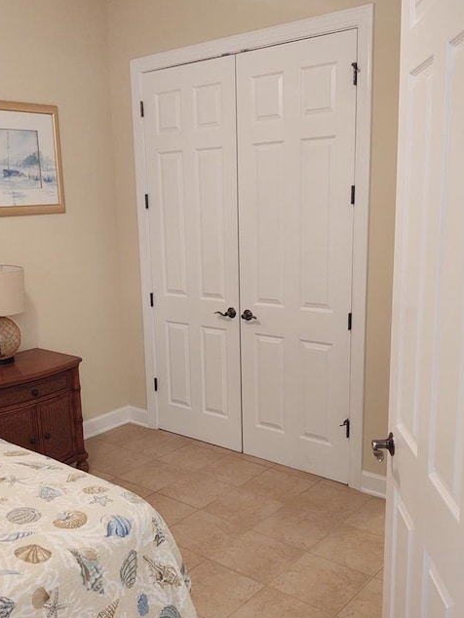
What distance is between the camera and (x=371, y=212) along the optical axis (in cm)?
313

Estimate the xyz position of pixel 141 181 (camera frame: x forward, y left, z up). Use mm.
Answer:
(4036, 570, 801)

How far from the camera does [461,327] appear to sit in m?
1.12

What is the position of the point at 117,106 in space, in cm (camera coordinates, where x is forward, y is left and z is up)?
(408, 73, 128)

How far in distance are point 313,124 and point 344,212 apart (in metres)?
0.47

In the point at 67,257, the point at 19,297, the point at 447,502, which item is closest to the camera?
the point at 447,502

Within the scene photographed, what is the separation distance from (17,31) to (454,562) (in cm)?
350

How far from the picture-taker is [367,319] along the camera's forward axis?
127 inches

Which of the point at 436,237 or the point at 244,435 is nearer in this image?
the point at 436,237

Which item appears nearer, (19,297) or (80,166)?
(19,297)

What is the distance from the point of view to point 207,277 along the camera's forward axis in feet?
12.5

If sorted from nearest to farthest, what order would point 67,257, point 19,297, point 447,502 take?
point 447,502 < point 19,297 < point 67,257

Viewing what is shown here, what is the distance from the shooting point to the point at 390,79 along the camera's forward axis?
298 cm

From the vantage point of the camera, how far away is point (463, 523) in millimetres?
1099

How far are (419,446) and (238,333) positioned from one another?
2368mm

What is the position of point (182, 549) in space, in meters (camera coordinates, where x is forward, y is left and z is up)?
(2.82, 0.22, -1.08)

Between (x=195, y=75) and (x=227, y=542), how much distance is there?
2.52 meters

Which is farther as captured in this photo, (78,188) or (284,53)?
(78,188)

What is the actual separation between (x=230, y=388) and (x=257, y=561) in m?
1.28

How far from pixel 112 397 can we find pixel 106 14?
246 centimetres

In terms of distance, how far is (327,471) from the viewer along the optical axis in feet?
11.4

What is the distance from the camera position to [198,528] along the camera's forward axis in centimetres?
299

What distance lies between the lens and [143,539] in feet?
5.89
